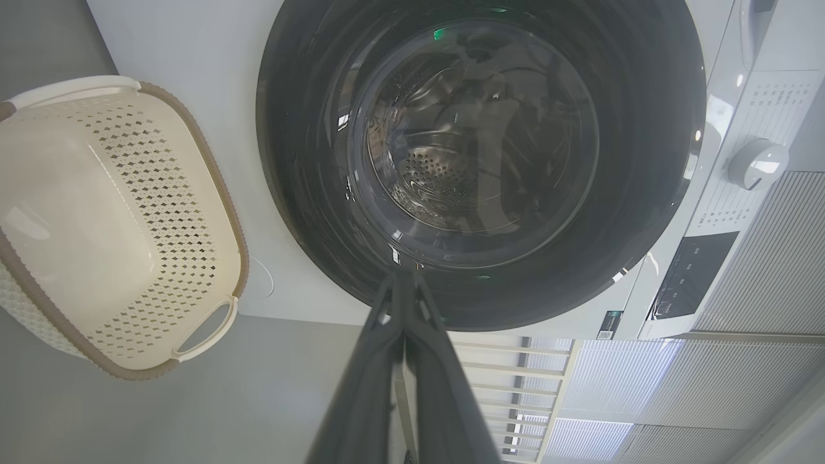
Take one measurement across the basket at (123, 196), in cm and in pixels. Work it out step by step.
Real span ≈ 28.5 cm
Opposite edges: (123, 77), (123, 377)
Span in the image = 377 − 77 = 300 px
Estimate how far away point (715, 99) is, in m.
0.285
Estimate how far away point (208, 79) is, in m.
0.354
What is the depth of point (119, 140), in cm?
36.0
